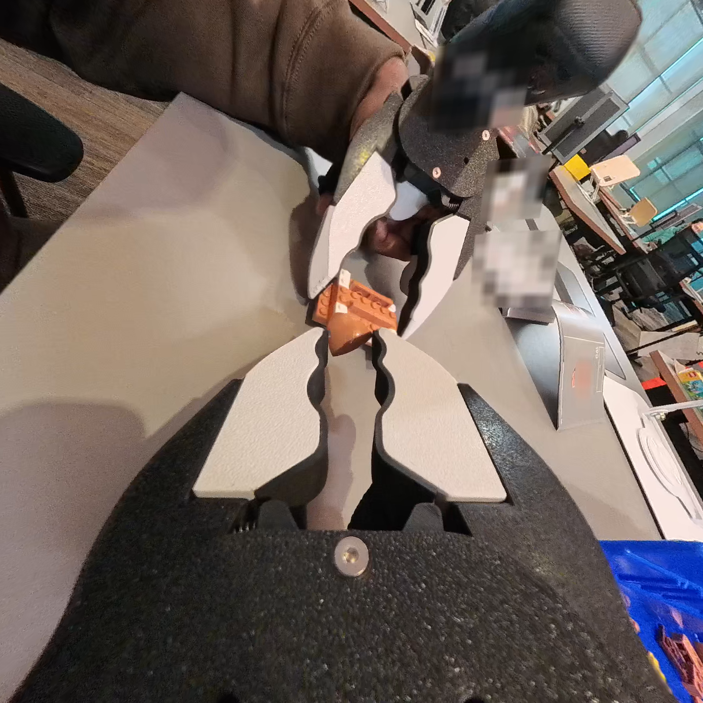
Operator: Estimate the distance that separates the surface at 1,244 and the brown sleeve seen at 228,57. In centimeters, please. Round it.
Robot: About 22 cm apart.
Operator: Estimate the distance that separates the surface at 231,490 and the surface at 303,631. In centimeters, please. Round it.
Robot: About 3 cm apart.
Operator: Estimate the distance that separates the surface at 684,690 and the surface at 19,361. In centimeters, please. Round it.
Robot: About 47 cm apart.
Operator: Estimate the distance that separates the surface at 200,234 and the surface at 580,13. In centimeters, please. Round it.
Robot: About 20 cm apart.
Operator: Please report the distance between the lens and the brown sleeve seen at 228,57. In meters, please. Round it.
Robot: The camera is 0.22 m from the brown sleeve seen at 228,57.
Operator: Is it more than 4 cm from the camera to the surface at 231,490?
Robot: yes
